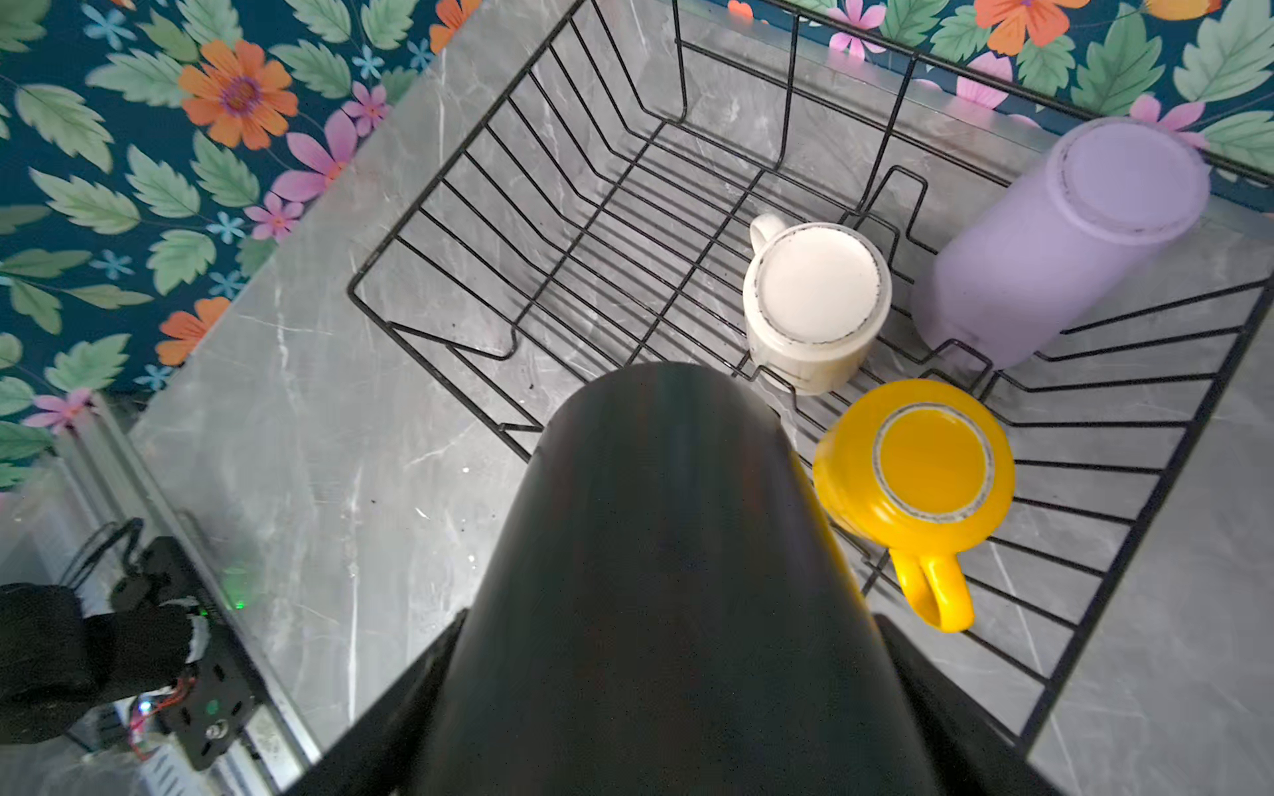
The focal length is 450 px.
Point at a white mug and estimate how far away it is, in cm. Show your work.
Pixel: (816, 283)
Edge pixels: (744, 299), (887, 315)
Size in the image = sqrt((887 - 744)^2 + (315 - 299)^2) = 144 px
Actual size: about 7.8 cm
Distance = focal length * actual size / size in the image = 450 * 7.8 / 144 = 24.4 cm
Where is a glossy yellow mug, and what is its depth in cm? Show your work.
Pixel: (913, 462)
Edge pixels: (879, 543), (1004, 434)
Size in the image = sqrt((1004 - 879)^2 + (543 - 434)^2) = 166 px
Actual size: about 7.4 cm
Distance = focal length * actual size / size in the image = 450 * 7.4 / 166 = 20.1 cm
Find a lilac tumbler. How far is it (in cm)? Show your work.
Pixel: (1112, 197)
Edge pixels: (1012, 185), (1101, 297)
Size in the image = sqrt((1101 - 1012)^2 + (297 - 185)^2) = 143 px
Actual size: about 6.6 cm
Distance = focal length * actual size / size in the image = 450 * 6.6 / 143 = 20.8 cm
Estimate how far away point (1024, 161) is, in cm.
36.3
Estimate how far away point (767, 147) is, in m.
0.41
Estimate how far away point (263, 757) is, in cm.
36.1
